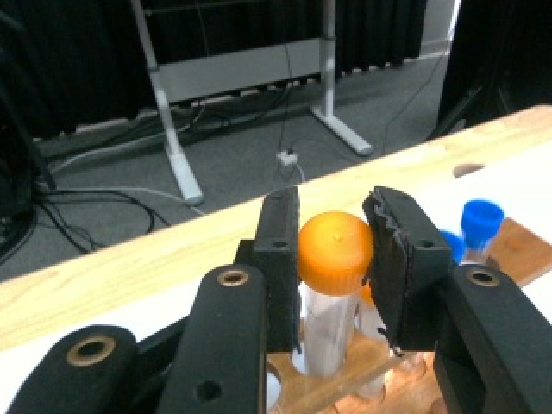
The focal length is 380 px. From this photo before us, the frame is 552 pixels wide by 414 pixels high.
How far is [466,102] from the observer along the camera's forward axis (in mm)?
1368

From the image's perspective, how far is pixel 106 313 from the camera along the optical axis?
301mm

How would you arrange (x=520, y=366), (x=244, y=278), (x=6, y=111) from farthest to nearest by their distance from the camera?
(x=6, y=111) > (x=244, y=278) > (x=520, y=366)

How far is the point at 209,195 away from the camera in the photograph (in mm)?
1438

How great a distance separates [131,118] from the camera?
6.474 ft

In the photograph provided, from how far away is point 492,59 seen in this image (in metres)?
1.246

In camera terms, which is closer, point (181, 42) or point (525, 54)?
point (525, 54)

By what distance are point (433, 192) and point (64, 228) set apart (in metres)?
1.336

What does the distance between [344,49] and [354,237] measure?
232.4 centimetres

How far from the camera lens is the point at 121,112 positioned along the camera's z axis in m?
1.946

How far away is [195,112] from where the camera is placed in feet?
6.384

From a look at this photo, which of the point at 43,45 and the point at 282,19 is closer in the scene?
the point at 43,45

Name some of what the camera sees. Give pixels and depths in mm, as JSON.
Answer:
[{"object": "orange-capped tube", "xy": [332, 259], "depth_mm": 82}]

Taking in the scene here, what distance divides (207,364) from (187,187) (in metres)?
1.427

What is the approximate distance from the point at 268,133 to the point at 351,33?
0.874m

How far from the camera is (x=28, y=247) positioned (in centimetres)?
129.0

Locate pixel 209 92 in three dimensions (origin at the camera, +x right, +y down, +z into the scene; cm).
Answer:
(-27.6, -48.2, 159.5)

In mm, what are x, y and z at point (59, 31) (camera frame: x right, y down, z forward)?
(-926, -752, 1661)
